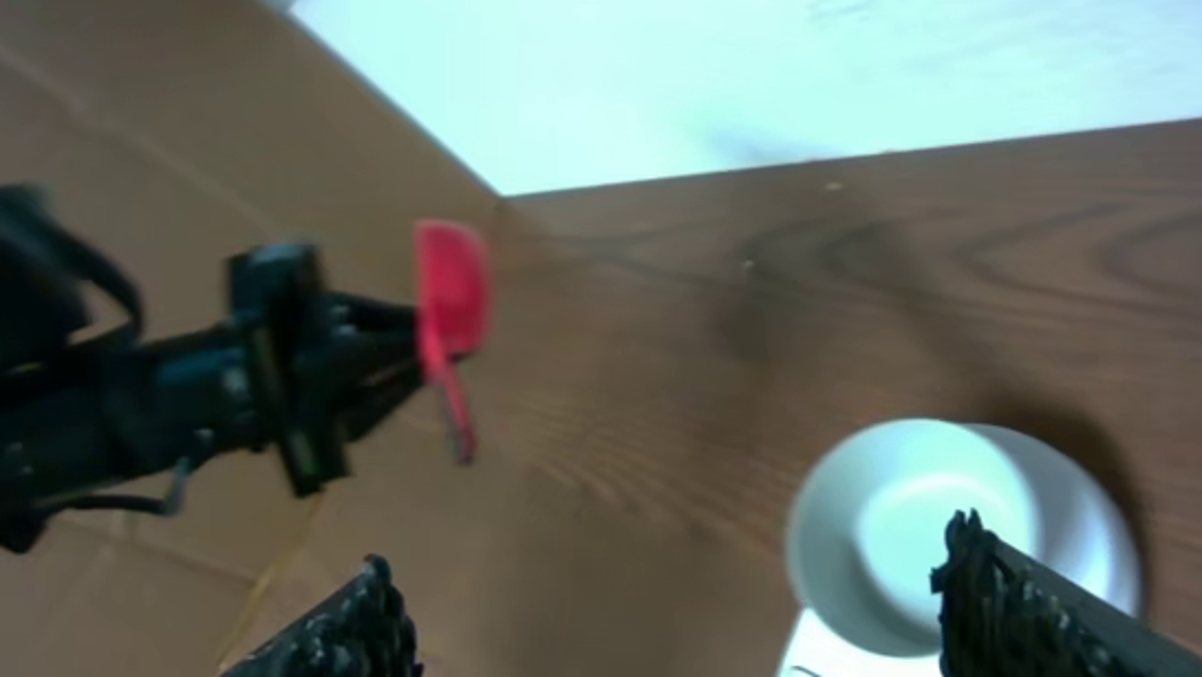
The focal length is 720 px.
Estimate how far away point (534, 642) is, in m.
0.567
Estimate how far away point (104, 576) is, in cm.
78.1
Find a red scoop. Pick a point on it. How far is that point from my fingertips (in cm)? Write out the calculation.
Where the fingertips would meet: pixel (648, 618), depth ≈ 9.5 cm
Red scoop: pixel (453, 270), depth ≈ 31.2 cm
Ahead = object depth − fingertip depth = 31.2 − 9.5 = 21.7 cm
Right of the fingertips ≈ -8.6 cm
Down from the fingertips ≈ -7.2 cm
Distance = √(ahead² + right² + down²) = √(21.7² + (-8.6)² + (-7.2)²) = 24.4 cm
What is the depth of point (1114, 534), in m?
0.335
